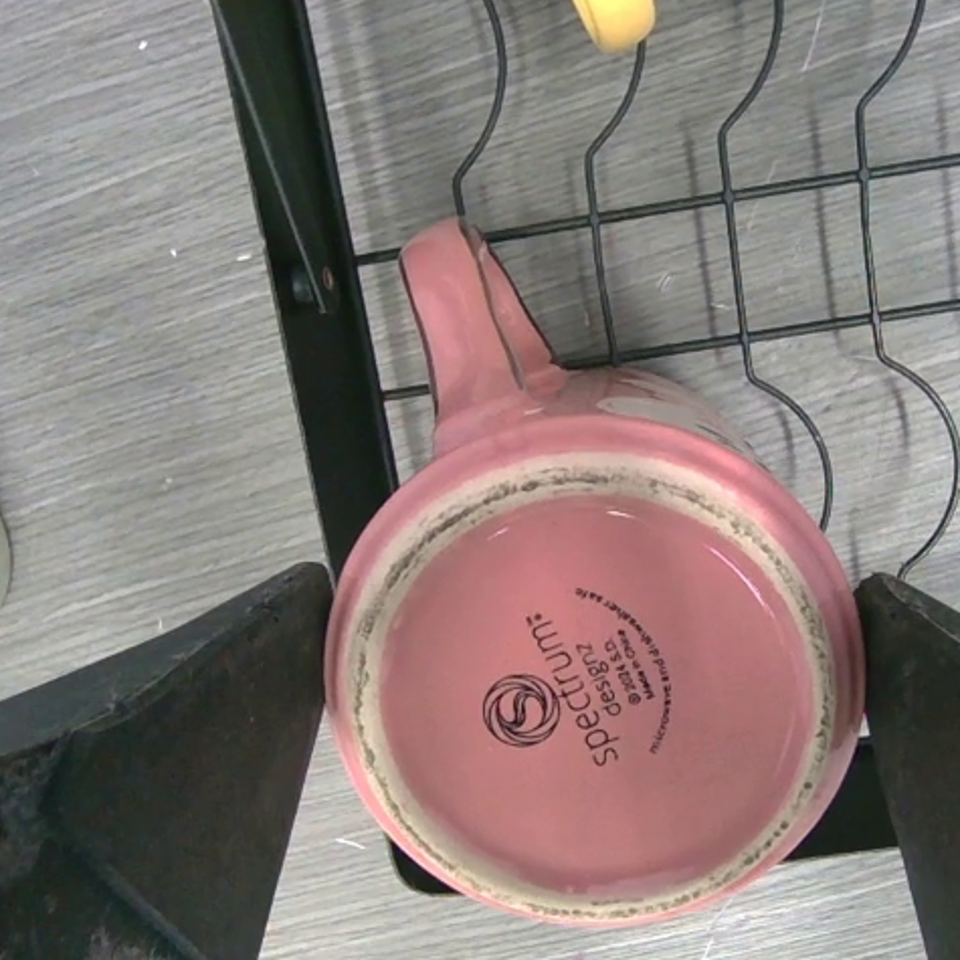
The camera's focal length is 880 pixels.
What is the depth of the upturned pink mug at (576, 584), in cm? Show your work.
Actual size ~ 7.4 cm
Edges: (358, 539), (861, 643)
Apparent size = sqrt((861 - 358)**2 + (643 - 539)**2) = 514 px
Distance = focal length * actual size / apparent size = 880 * 7.4 / 514 = 12.7 cm
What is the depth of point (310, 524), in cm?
27.7
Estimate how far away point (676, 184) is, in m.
0.250
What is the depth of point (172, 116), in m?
0.252
